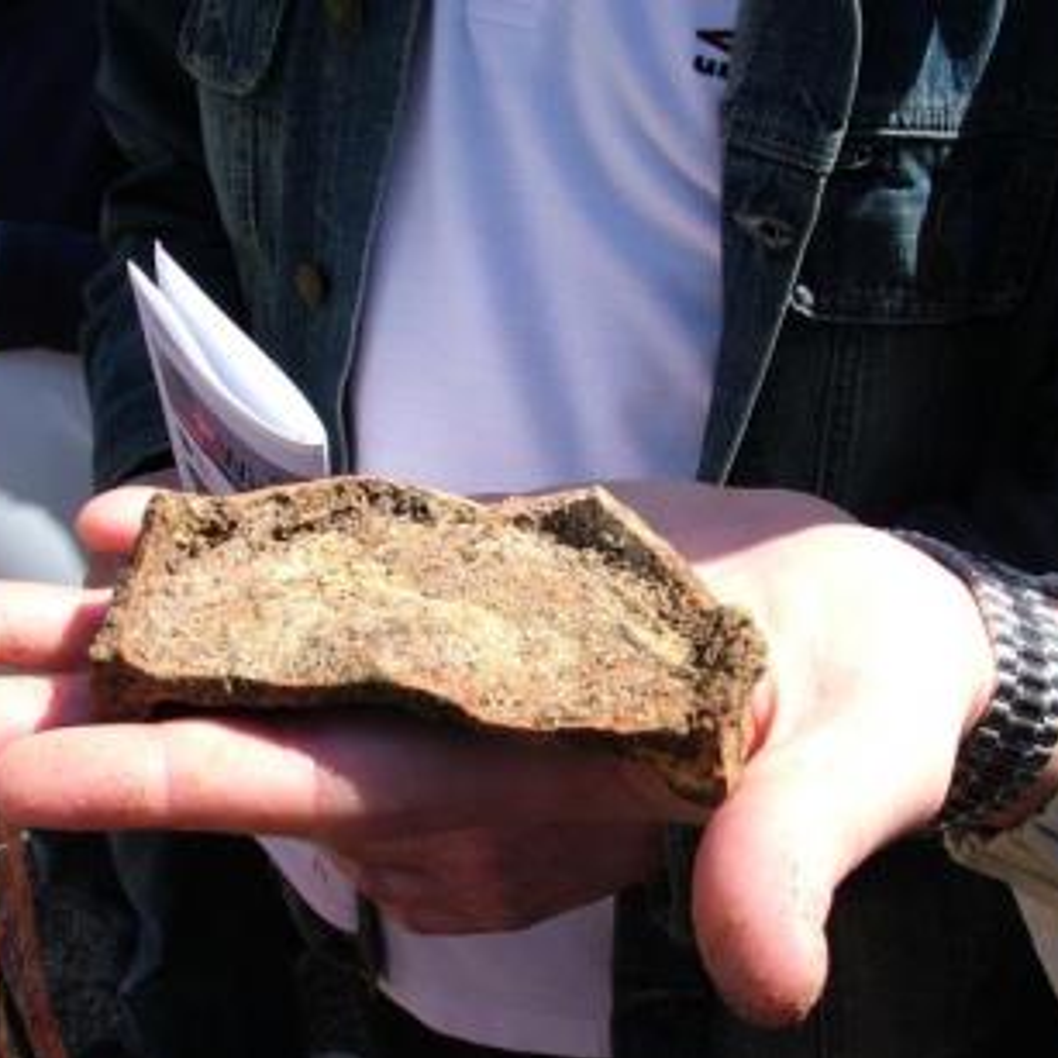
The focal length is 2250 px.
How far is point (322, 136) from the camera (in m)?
0.531
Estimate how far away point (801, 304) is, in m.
0.488
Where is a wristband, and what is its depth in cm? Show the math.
Location: (1014, 694)
Edges: (1001, 563), (1004, 811)
Size in the image = √((1004 − 1001)² + (811 − 563)²) = 248 px
Physical size ≈ 4.8 cm
Distance from the camera = focal length × physical size / size in the image = 2250 × 4.8 / 248 = 43.5 cm
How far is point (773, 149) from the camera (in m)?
0.476
